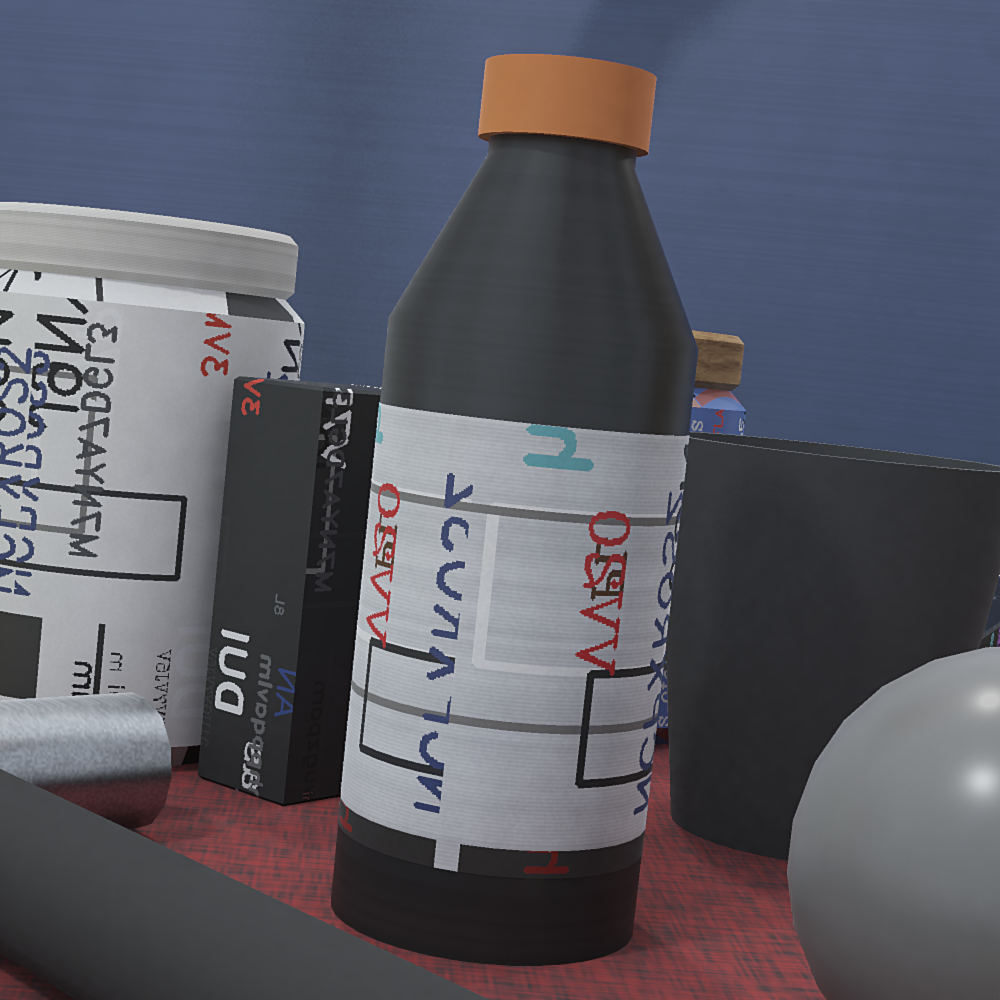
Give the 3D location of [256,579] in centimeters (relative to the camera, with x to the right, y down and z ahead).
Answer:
(-5.3, 1.7, 40.0)

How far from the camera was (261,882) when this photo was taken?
34.0 cm

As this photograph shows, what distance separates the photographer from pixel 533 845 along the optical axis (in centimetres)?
30.6

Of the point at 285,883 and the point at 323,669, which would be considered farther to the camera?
the point at 323,669

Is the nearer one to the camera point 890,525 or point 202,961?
point 202,961

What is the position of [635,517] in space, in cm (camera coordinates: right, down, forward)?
(2.3, 0.3, 30.8)

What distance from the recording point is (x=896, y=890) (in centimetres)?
24.4

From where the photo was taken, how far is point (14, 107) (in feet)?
3.50

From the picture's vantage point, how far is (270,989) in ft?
0.75

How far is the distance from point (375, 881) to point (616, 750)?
0.05 meters

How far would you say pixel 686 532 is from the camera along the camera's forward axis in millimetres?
400

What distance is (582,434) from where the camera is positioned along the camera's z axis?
0.988 feet

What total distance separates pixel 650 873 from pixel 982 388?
62.9 centimetres

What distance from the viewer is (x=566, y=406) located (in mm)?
300

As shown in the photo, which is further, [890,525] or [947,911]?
[890,525]

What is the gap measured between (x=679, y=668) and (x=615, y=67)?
14.9 centimetres

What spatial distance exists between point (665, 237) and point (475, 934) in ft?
2.34

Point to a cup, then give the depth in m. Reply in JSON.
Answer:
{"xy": [808, 611], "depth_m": 0.383}

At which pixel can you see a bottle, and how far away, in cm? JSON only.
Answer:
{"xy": [521, 543], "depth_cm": 30.2}
